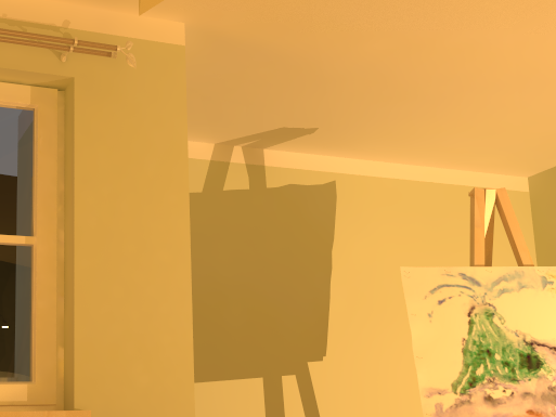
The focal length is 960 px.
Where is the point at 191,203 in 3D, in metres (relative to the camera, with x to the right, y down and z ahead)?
(-0.48, -0.03, 5.32)

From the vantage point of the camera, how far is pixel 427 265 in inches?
234

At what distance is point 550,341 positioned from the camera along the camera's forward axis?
13.7 ft

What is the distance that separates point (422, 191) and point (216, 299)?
1.61 metres

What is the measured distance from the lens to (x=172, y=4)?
3790 mm

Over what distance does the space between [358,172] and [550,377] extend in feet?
6.95

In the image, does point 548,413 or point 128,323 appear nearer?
point 128,323

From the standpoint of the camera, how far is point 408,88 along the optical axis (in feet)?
15.7

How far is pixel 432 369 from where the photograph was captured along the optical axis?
4.01m

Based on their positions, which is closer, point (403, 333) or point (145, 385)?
point (145, 385)

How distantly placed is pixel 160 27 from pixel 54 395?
59.8 inches

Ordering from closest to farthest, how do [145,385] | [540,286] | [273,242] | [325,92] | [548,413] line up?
[145,385] → [548,413] → [540,286] → [325,92] → [273,242]

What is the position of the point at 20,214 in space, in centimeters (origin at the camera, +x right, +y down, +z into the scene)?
(-97, 2, 360)

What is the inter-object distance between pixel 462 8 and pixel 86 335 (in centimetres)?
199

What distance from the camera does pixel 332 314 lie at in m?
5.56

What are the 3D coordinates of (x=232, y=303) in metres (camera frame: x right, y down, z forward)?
(-0.25, 0.53, 5.28)

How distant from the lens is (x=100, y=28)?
377cm

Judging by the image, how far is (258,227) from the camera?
18.0 ft

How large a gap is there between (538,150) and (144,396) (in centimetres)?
334

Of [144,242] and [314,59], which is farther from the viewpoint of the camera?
[314,59]

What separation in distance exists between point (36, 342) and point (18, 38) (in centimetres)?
114

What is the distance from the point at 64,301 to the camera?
3.58 m

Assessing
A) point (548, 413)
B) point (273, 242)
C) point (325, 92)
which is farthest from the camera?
point (273, 242)
